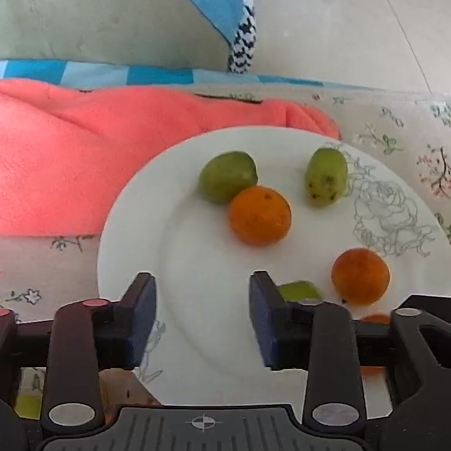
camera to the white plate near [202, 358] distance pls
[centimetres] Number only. 20
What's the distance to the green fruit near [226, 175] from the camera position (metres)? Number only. 0.26
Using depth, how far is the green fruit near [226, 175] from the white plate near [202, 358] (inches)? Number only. 4
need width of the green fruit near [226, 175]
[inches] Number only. 1
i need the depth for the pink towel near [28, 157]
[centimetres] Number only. 25
